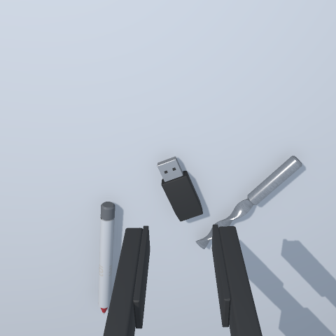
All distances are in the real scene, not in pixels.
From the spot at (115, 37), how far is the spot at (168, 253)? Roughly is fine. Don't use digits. One hundred forty-six millimetres.
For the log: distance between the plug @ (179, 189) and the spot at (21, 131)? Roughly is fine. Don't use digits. Ninety-eight millimetres.
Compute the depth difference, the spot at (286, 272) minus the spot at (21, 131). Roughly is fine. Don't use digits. Forty-nine millimetres.
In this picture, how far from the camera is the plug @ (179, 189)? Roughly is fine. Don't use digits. Two hundred seventeen millimetres.
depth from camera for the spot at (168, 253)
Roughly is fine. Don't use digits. Two hundred fifty millimetres.
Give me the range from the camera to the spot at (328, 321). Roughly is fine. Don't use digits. Two hundred eighty-one millimetres.
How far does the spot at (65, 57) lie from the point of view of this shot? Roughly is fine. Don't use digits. One hundred eighty-nine millimetres.
